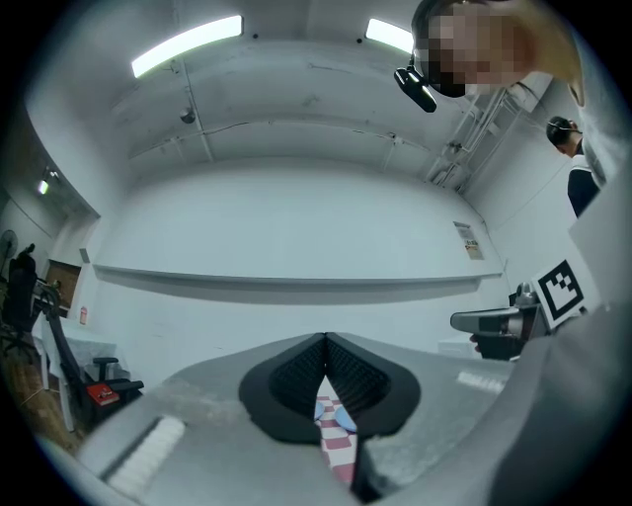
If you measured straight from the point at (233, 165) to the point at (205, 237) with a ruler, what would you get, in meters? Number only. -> 1.128
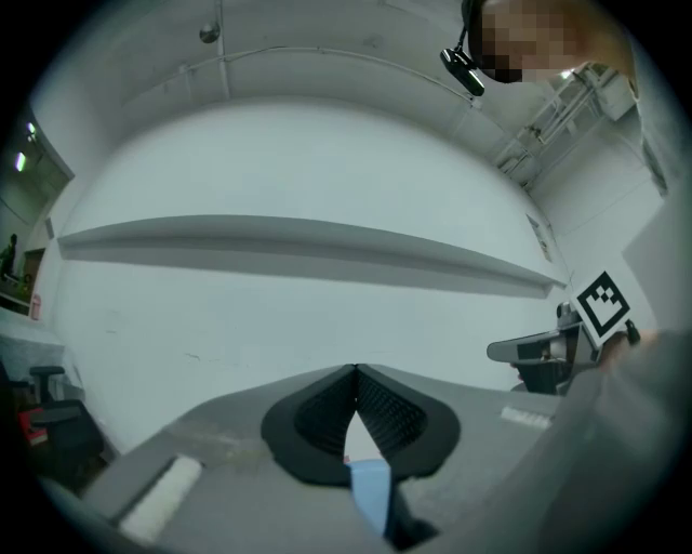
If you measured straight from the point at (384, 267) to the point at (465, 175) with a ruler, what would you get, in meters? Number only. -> 1.083
